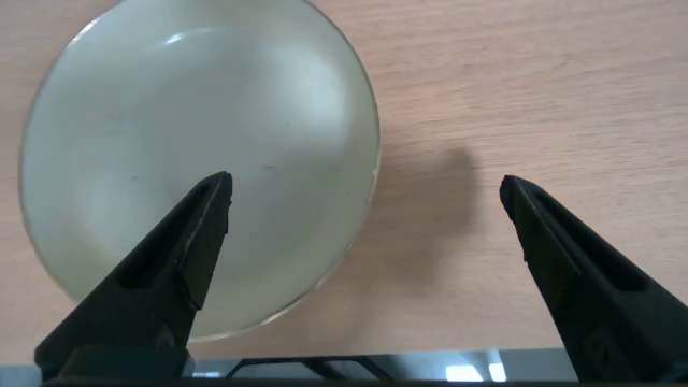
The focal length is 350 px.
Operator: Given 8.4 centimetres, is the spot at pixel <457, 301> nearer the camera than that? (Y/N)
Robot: N
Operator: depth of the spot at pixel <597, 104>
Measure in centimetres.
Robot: 15.8 centimetres
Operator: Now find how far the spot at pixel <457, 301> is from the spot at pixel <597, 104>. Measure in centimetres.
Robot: 10.9 centimetres
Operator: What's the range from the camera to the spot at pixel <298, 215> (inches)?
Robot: 6.2 inches
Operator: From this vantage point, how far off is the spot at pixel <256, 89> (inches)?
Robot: 6.9 inches
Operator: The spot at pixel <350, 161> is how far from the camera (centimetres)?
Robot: 16.0 centimetres
